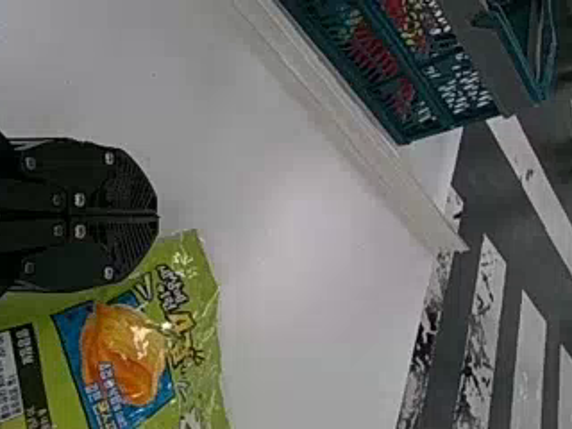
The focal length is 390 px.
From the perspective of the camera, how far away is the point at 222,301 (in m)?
0.291

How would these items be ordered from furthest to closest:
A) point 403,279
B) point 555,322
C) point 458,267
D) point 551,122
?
point 551,122, point 555,322, point 458,267, point 403,279

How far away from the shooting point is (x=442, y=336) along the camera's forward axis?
78.91 inches

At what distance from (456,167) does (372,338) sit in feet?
7.329

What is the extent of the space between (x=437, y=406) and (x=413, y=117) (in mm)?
1863

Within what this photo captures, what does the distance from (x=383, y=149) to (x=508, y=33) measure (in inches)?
5.78

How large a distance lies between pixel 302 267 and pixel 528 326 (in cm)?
315.8

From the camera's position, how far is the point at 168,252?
0.237 meters

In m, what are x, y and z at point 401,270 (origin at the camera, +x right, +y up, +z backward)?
(0.137, -0.067, -0.465)

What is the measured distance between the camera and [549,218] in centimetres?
359.5

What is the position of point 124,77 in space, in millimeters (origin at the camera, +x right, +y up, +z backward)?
(-111, 94, -263)

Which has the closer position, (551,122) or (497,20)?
(497,20)

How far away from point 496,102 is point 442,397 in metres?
1.935

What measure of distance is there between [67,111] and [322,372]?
29.3 centimetres

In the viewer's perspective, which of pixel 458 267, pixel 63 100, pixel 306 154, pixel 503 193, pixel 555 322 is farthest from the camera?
pixel 555 322

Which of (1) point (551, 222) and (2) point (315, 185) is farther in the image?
(1) point (551, 222)

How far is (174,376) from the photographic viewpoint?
0.721 feet

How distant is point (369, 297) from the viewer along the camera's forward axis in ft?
1.366

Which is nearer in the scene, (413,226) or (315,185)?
(315,185)

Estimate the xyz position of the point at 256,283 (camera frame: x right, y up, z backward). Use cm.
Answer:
(-2.4, -5.6, -31.6)

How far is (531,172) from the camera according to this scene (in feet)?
11.189

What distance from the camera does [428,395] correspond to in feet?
6.063

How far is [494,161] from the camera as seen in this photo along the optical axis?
2824 millimetres
